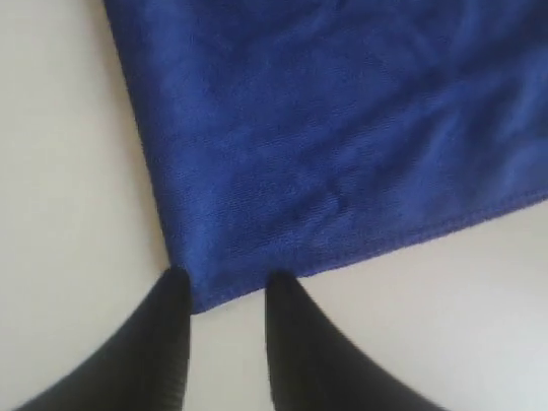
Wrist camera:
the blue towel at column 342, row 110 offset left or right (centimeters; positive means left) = -5.7
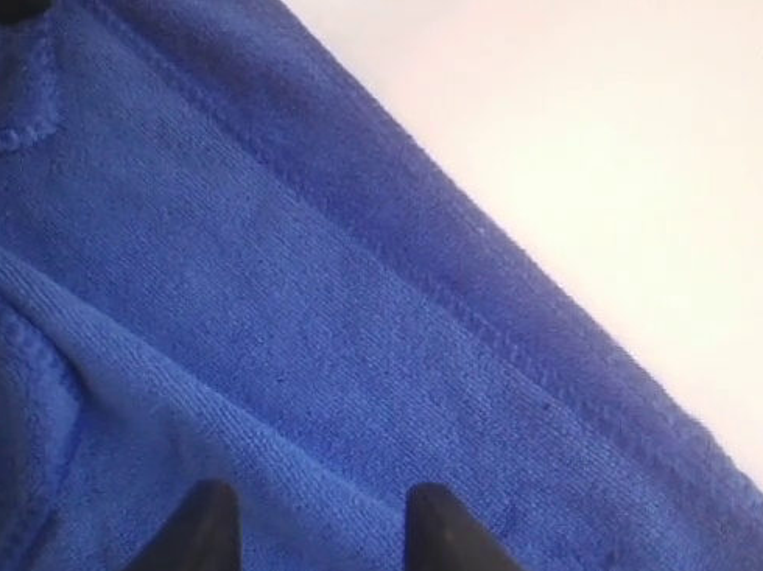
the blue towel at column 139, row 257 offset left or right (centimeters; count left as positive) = 4.7
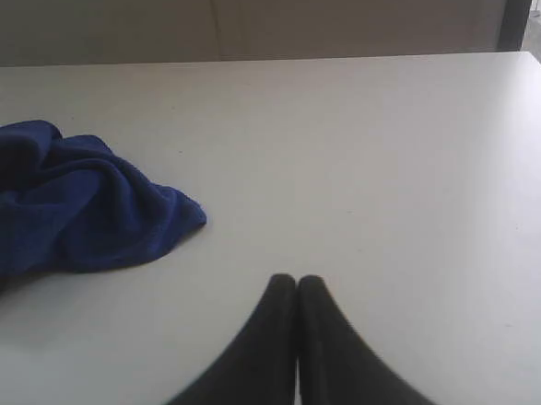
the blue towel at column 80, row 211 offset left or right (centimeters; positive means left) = 16.2
